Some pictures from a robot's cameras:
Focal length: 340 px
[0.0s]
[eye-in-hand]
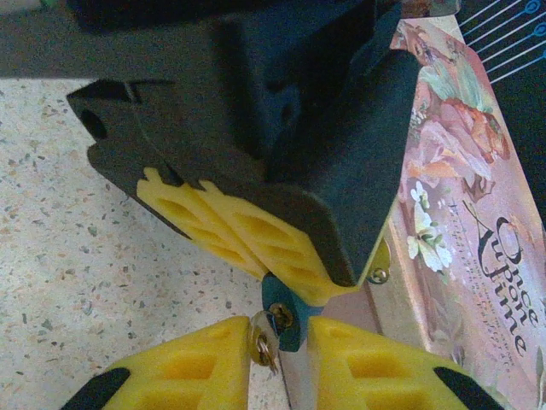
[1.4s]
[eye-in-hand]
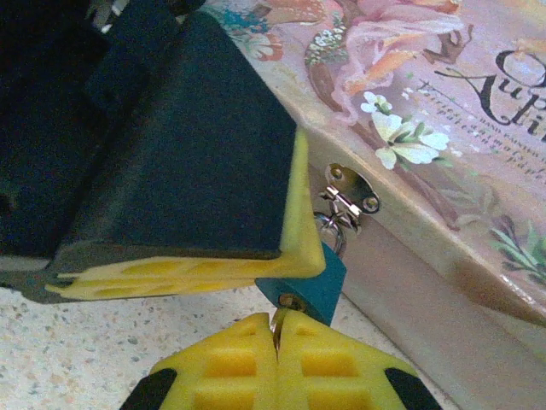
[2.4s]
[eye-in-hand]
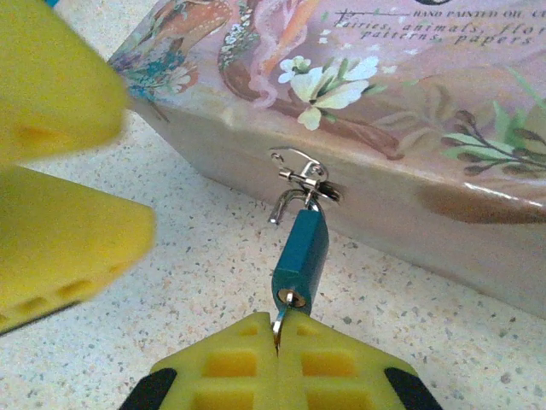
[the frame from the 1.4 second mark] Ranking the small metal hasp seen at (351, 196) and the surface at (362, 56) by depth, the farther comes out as the surface at (362, 56).
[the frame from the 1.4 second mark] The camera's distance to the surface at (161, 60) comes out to 65 mm.
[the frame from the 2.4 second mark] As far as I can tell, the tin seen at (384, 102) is 96 mm from the camera.
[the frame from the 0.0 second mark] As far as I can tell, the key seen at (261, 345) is 83 mm from the camera.
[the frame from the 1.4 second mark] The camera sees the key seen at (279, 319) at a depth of 87 mm.
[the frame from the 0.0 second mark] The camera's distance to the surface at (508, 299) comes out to 159 mm.
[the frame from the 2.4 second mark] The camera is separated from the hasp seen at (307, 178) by 117 mm.
